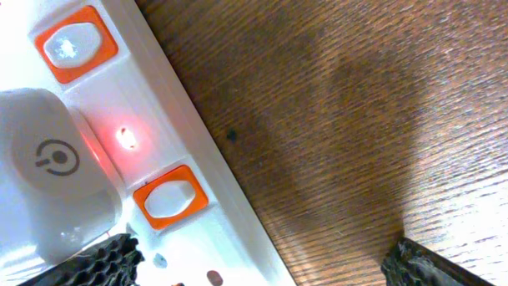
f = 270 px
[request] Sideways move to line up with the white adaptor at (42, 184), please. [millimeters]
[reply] Left by 50 millimeters
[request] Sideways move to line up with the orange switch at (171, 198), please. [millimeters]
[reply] Left by 29 millimeters
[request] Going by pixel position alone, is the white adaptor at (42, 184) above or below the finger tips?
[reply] Above
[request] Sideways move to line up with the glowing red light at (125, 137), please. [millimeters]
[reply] Left by 42 millimeters
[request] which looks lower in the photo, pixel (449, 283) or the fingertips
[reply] Pixel (449, 283)
